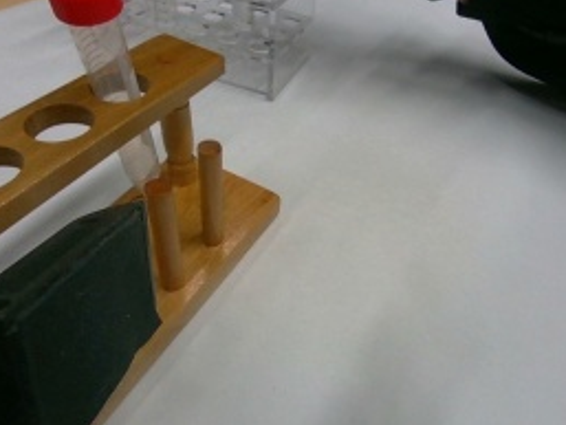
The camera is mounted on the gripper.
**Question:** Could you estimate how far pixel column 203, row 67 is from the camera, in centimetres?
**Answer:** Around 20.9 centimetres.

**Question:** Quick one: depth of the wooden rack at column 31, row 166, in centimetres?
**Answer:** 15.9 centimetres.

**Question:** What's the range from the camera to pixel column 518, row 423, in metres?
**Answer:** 0.191 metres, roughly.

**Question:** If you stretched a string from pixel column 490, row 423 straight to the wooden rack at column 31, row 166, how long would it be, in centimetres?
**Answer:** I'd say 19.7 centimetres.

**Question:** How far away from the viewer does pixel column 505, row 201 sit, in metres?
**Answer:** Its depth is about 0.285 metres.

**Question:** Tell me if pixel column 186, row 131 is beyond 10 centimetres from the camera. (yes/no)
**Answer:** Yes

